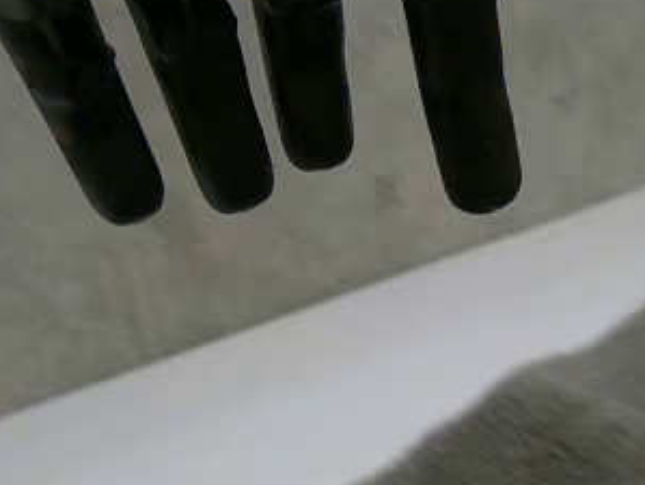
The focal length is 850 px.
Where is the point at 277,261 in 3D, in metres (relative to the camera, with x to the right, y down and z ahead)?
(-0.033, 0.016, 0.672)

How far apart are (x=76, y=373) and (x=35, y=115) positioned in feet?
0.57

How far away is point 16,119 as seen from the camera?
0.59 meters

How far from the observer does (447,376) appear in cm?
49.7

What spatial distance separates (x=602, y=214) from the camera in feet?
2.54

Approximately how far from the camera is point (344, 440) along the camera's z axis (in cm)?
44.1

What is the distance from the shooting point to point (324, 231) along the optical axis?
68.7 cm

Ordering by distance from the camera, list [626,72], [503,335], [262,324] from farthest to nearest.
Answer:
1. [626,72]
2. [262,324]
3. [503,335]

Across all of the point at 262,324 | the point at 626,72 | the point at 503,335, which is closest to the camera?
the point at 503,335

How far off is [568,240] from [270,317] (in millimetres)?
263

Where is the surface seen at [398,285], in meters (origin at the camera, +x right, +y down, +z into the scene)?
(0.062, 0.036, 0.691)

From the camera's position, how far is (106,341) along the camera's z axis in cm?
62.0

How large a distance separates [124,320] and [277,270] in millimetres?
120

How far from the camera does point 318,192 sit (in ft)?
2.24

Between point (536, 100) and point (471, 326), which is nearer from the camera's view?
point (471, 326)

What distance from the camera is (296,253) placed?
0.68 metres

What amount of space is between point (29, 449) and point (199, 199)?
213 mm

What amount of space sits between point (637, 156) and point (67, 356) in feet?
1.84

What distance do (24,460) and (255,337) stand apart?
7.33 inches

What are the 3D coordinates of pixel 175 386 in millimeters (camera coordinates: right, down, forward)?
(-96, 97, 574)

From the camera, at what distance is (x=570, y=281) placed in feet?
2.04

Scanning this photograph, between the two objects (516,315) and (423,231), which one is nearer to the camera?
(516,315)

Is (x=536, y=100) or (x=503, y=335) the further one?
(x=536, y=100)
